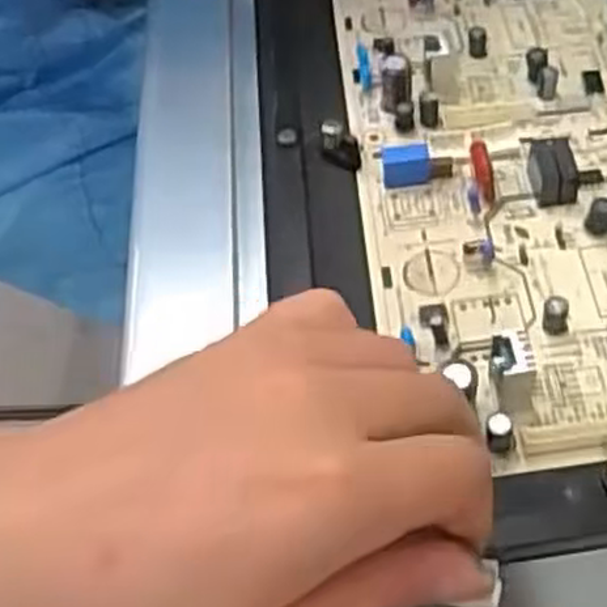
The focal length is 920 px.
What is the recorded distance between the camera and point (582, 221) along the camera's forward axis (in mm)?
328

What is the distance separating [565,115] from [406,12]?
9.9cm

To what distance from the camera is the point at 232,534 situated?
19.7 cm

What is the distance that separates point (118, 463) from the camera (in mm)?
208

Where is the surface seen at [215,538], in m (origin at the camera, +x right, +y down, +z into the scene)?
(-0.017, 0.048, 0.197)

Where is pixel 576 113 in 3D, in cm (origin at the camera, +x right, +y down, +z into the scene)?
(11.3, -7.9, 36.3)

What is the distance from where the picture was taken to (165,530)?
0.655 ft

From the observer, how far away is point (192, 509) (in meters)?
0.200

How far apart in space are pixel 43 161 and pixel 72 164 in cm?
1.8

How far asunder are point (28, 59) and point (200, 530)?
1.702ft

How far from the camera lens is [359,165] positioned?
35.7 cm

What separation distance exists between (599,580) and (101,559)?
0.760 feet

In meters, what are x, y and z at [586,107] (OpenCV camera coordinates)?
(0.118, -0.082, 0.365)

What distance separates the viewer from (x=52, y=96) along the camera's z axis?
66.4 cm

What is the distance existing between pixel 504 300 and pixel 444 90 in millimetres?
109

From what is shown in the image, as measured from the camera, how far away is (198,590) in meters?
0.196

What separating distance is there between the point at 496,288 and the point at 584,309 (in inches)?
1.24

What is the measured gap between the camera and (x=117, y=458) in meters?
0.208
